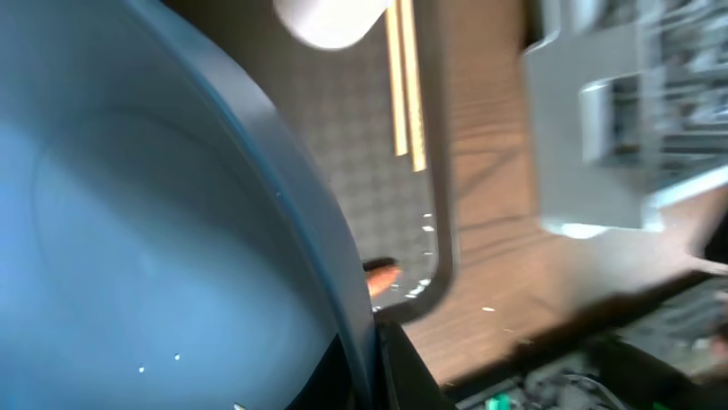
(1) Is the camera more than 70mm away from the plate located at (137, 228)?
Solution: Yes.
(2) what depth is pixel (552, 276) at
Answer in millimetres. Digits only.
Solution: 363
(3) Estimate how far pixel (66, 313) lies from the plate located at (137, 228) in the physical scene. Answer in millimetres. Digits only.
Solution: 47
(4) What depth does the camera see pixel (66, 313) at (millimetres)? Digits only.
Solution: 128
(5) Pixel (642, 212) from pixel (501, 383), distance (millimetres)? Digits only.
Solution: 201
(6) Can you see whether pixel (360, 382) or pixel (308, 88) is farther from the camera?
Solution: pixel (308, 88)
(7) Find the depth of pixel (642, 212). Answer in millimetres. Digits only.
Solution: 256
